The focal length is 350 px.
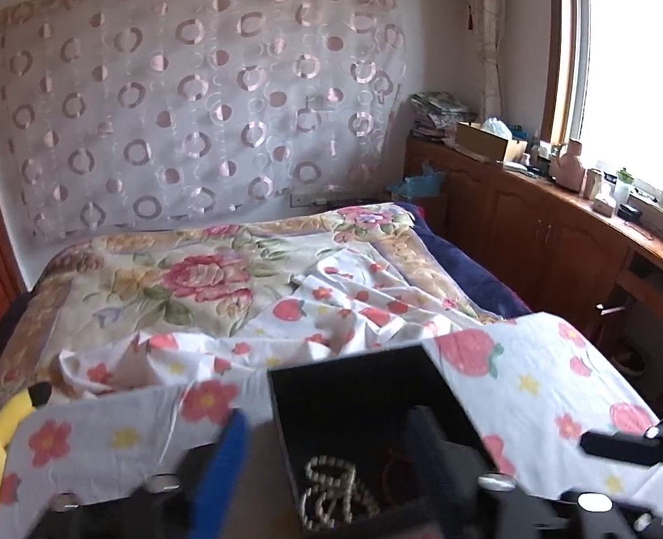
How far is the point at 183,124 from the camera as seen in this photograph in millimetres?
1646

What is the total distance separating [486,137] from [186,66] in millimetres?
1552

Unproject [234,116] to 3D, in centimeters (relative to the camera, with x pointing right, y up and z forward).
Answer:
(-51.2, 84.1, 173.6)

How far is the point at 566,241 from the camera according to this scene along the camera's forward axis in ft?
3.999

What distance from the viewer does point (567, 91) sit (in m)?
1.464

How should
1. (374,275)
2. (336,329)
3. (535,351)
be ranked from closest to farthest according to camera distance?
(535,351) → (336,329) → (374,275)

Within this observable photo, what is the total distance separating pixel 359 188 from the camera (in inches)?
84.93

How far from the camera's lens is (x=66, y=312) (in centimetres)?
74.7

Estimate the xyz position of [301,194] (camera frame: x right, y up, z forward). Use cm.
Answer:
(-17.5, 45.7, 209.6)

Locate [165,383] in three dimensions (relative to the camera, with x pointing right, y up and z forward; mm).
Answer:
(-285, -186, 531)

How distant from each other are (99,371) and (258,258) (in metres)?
0.614

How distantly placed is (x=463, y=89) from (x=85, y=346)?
2402 mm

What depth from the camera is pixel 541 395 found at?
29.9 cm

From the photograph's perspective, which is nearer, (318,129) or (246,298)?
(246,298)

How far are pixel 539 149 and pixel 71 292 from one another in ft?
6.884

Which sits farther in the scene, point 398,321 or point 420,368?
point 398,321

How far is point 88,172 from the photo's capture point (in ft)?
5.034

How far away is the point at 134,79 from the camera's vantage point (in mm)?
1420

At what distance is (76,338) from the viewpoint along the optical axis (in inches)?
26.29

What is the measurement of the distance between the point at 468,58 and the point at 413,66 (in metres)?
0.391

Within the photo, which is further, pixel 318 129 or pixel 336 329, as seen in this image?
pixel 318 129

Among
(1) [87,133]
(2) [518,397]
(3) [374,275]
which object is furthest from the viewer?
(1) [87,133]

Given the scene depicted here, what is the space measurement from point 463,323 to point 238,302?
55.1cm
